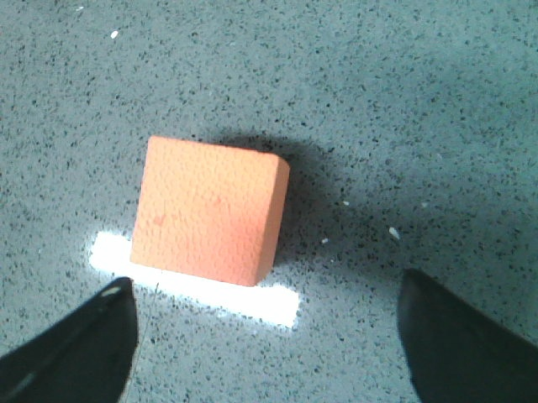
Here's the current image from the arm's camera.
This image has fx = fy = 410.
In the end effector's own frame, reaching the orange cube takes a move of three centimetres left, zero centimetres up and seven centimetres forward.
